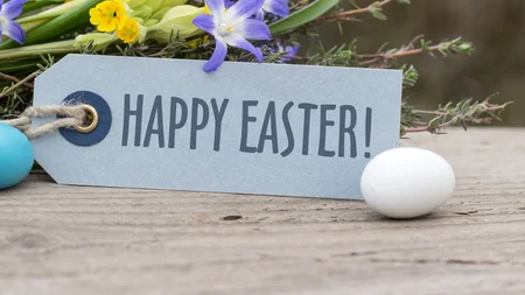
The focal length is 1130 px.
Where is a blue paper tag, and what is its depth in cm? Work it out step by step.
Position in the image: (218, 125)
Opposite edges: (36, 121), (397, 128)
Apparent span = √((397 - 36)² + (128 - 121)²) = 361 px
Actual span ≈ 12.3 cm
Depth = focal length · actual span / apparent span = 1130 · 12.3 / 361 = 38.5 cm
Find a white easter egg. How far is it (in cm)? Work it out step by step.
Position in the image: (407, 182)
Opposite edges: (361, 187), (455, 178)
Apparent span = √((455 - 361)² + (187 - 178)²) = 94 px
Actual span ≈ 3.0 cm
Depth = focal length · actual span / apparent span = 1130 · 3.0 / 94 = 36.1 cm
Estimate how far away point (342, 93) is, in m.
0.382
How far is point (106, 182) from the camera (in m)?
0.390
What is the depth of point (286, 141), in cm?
38.4
